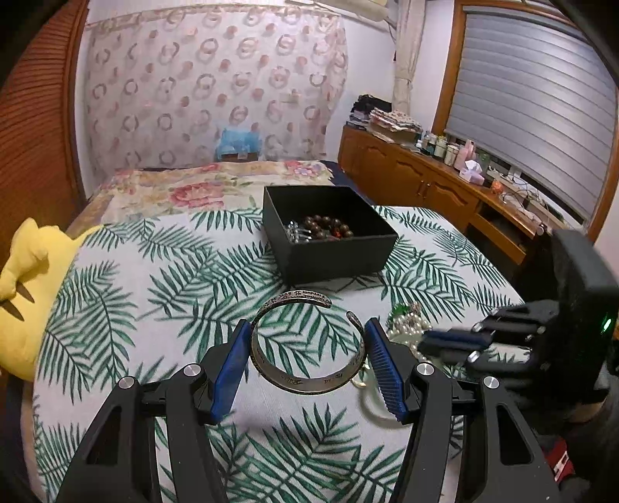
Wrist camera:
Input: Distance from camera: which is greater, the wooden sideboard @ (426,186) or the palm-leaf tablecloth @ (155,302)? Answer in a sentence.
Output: The wooden sideboard is the farther one.
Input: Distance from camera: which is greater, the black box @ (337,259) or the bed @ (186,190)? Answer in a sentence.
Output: The bed is the farther one.
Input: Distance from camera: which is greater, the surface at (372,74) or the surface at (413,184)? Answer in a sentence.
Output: The surface at (372,74) is the farther one.
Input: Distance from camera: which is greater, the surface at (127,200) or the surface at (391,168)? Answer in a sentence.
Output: The surface at (391,168) is the farther one.
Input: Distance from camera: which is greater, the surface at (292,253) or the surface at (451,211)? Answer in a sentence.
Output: The surface at (451,211) is the farther one.
